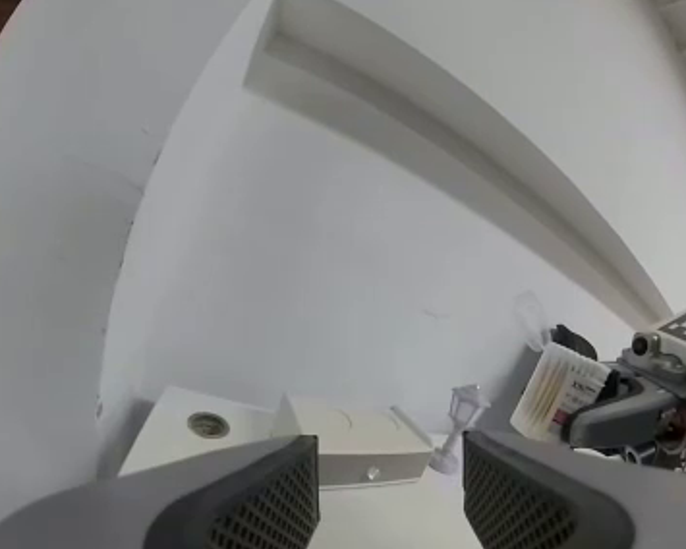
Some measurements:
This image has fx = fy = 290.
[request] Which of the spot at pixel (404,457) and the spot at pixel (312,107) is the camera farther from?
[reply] The spot at pixel (312,107)
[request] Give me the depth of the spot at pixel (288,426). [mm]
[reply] 416 millimeters
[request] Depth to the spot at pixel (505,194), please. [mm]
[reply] 713 millimeters
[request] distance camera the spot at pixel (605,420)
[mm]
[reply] 134 millimeters
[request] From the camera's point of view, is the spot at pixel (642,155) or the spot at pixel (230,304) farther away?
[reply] The spot at pixel (642,155)
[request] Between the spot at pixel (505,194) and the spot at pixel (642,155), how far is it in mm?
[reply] 634 millimeters
